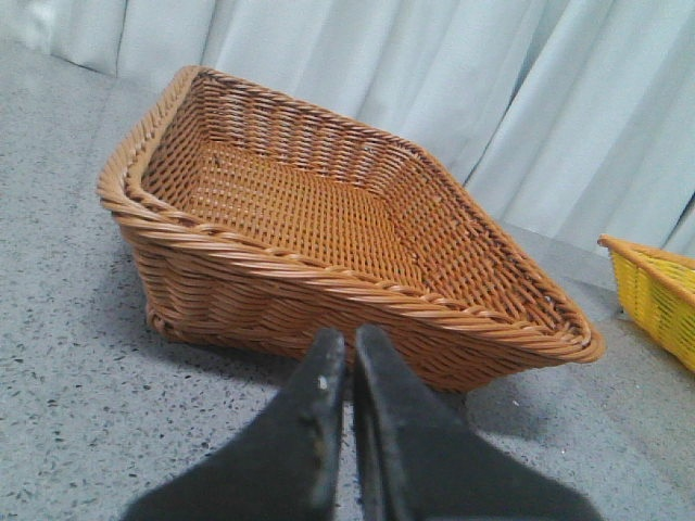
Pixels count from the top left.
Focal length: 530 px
<question>Relative to my fingertips, how far to the side is the brown wicker basket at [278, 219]?</question>
<answer>Something like 4.5 cm left.</answer>
